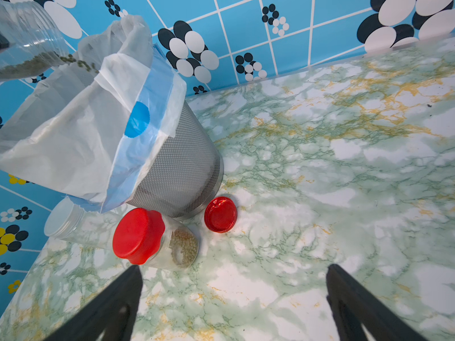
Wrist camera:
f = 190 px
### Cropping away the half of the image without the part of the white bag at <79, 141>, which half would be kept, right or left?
left

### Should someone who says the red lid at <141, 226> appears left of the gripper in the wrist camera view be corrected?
no

